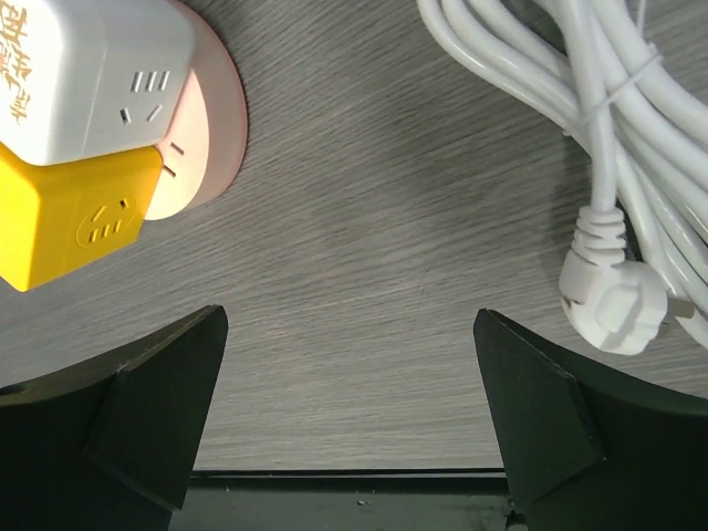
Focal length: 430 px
The photo places the surface at column 518, row 160 at a depth of 167 millimeters.
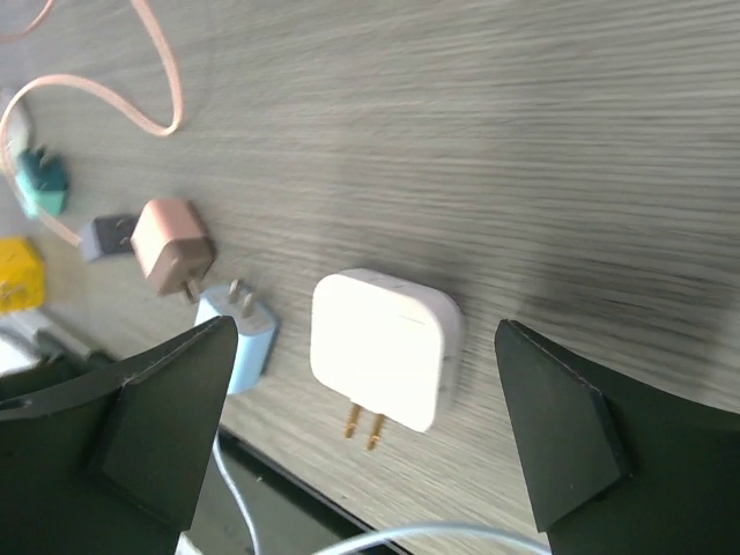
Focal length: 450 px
The photo places the surface at column 120, row 197 at a depth of 337 millimeters.
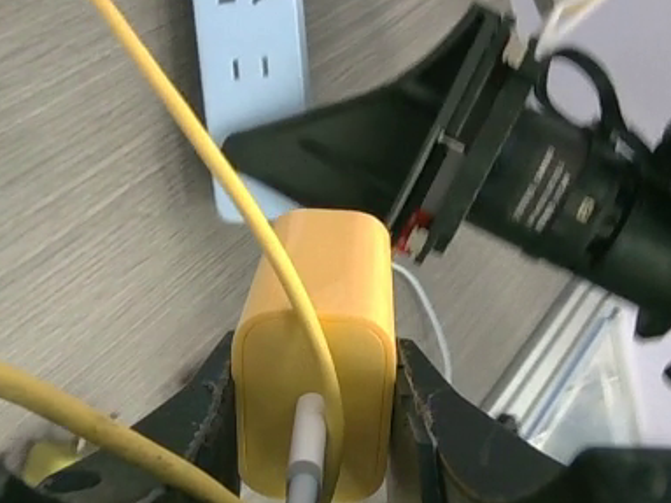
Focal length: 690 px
The photo places the surface at column 608, row 135 at a depth of 272 millimeters.
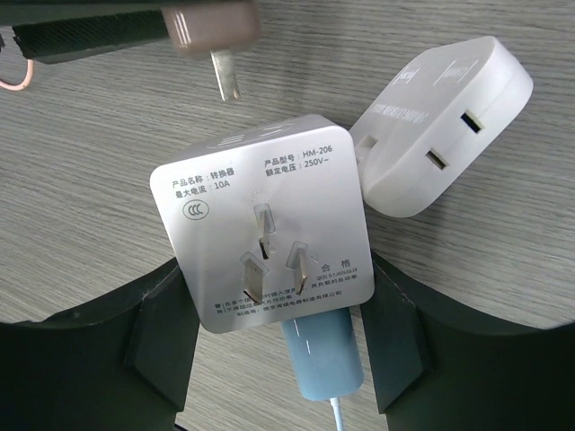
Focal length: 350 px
The photo places the surface at column 315, row 188 at a depth of 100 millimeters.
